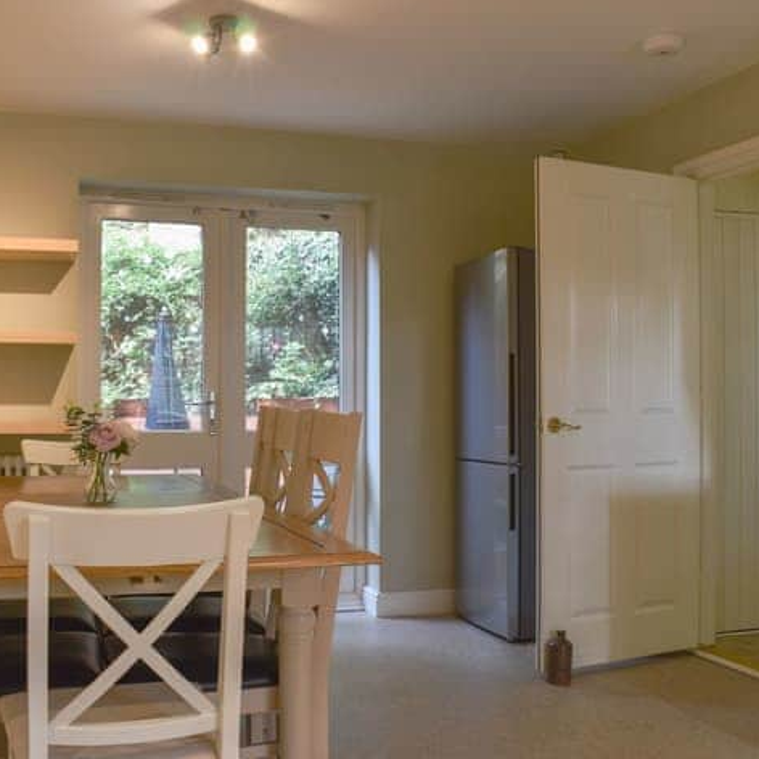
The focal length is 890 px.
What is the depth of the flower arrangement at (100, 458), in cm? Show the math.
Edge pixels: (80, 406), (105, 505)
Physical span ≈ 27.6 cm
Span in the image = √((105 − 80)² + (505 − 406)²) = 102 px
Distance from the camera = focal length × physical span / span in the image = 890 × 27.6 / 102 = 240.8 cm
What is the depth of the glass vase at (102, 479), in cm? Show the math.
Edge pixels: (101, 452), (101, 506)
Physical span ≈ 15.1 cm
Span in the image = 506 − 452 = 54 px
Distance from the camera = focal length × physical span / span in the image = 890 × 15.1 / 54 = 248.9 cm
